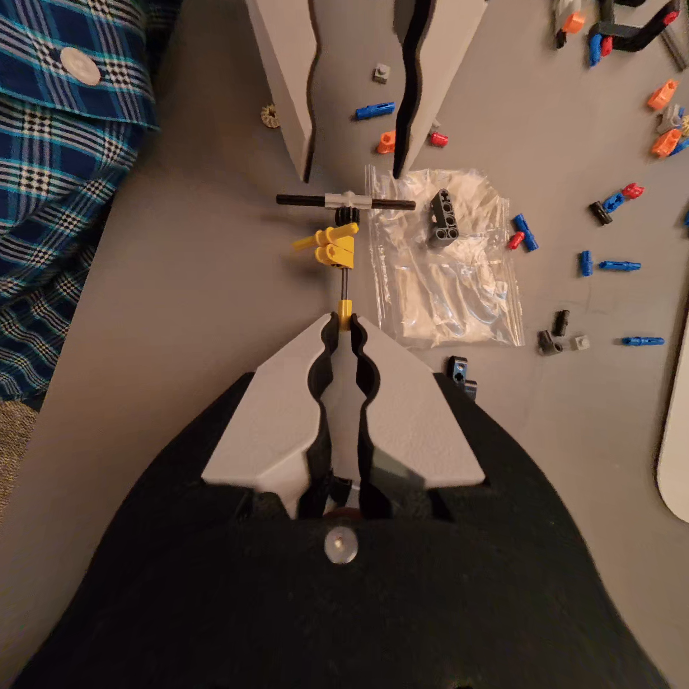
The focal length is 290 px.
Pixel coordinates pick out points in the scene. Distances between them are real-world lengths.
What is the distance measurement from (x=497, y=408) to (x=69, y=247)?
0.252 metres

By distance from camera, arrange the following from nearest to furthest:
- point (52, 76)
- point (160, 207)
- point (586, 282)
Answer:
point (52, 76) < point (160, 207) < point (586, 282)

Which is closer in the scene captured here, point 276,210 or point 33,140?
point 33,140

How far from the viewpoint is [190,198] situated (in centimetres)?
16.3

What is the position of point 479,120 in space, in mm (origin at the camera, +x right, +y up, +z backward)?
(85, 142, -183)

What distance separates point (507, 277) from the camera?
178 millimetres

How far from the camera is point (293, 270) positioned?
0.167m

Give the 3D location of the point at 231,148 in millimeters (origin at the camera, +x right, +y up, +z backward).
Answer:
(-65, 113, -167)

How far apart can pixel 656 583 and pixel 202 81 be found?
0.406 m

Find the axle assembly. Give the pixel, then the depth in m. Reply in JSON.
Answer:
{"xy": [345, 238], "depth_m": 0.143}

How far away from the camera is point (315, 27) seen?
100mm

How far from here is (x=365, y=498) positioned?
16.2 cm

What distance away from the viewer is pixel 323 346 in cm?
10.6

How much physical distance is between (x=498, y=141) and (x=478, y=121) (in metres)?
0.018

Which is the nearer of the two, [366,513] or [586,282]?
[366,513]

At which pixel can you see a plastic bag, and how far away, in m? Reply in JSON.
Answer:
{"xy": [443, 257], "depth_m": 0.175}

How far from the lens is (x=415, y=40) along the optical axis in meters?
0.109

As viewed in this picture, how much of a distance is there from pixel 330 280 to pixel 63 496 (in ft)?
0.594

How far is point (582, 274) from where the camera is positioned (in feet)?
0.606
